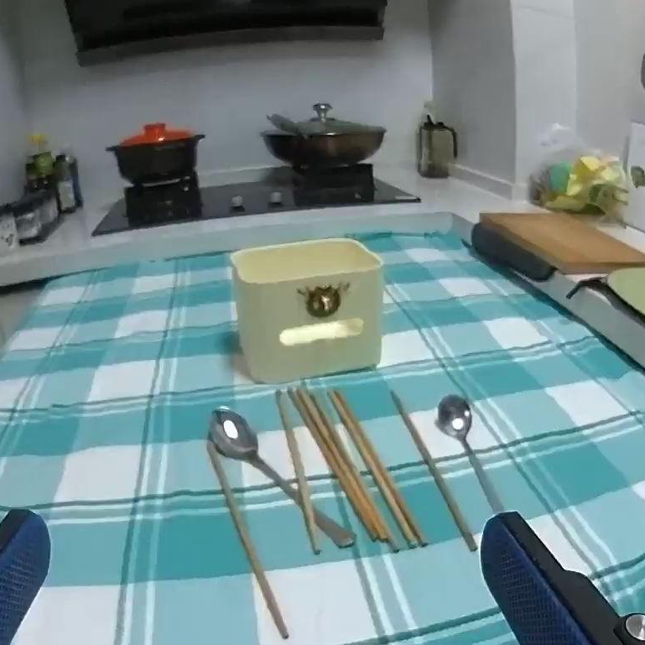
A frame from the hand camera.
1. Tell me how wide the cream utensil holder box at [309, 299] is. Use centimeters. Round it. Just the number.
16
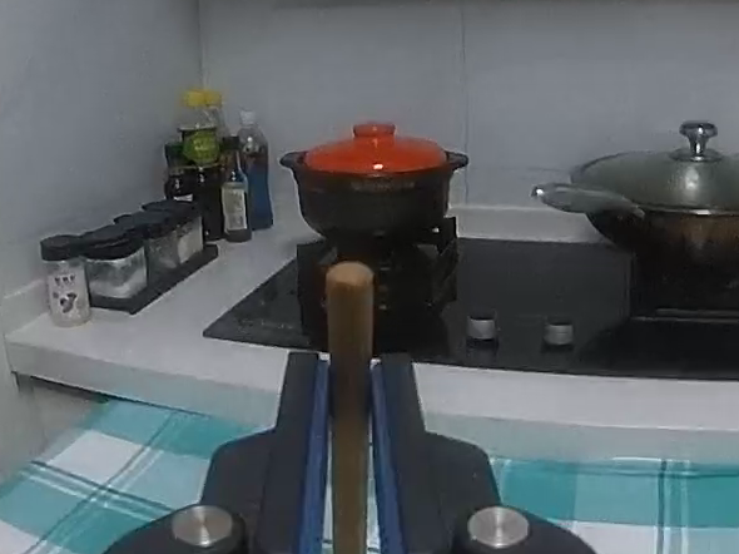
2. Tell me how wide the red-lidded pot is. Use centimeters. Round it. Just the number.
20
